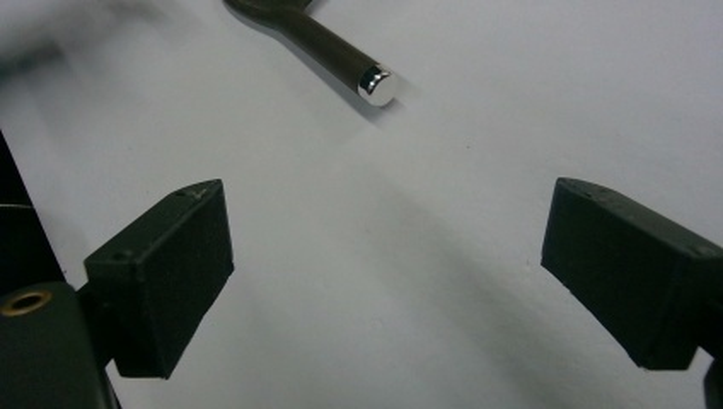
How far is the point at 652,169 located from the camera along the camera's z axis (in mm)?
144

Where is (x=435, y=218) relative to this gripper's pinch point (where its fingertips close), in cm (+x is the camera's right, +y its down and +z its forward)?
(2.3, 0.0, 4.7)

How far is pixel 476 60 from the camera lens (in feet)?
0.635

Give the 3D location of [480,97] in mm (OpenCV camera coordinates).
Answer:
(59, -52, 182)

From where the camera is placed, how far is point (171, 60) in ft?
0.878

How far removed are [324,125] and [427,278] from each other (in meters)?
0.100

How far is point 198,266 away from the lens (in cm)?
8.0

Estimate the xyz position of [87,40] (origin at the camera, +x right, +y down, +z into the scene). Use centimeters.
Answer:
(-23.3, -14.0, 31.4)

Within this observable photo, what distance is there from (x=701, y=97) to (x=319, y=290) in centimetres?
17.7

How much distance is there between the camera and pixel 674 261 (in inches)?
2.56

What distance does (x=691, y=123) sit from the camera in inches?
5.83

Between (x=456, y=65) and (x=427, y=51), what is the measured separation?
2.0 cm

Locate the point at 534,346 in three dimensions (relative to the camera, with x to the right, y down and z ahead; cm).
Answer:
(6.0, 4.9, 12.7)

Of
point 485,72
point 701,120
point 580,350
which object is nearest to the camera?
point 580,350

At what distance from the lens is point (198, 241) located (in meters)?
0.080

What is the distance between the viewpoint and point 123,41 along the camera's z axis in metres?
0.298

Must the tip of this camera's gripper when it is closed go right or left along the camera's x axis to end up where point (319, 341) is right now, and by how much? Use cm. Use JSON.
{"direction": "left", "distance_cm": 2.5}

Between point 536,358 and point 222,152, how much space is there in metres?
0.182

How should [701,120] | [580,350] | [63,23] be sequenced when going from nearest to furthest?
[580,350], [701,120], [63,23]

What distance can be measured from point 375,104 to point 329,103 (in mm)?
32

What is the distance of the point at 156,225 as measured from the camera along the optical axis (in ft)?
0.240

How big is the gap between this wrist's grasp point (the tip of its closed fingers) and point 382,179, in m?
0.065

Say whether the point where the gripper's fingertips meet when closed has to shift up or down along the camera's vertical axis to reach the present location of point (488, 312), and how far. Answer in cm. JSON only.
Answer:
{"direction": "down", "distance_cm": 3.3}

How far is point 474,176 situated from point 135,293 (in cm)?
13.7

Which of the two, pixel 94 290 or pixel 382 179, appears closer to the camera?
pixel 94 290

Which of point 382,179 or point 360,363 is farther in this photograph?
point 382,179
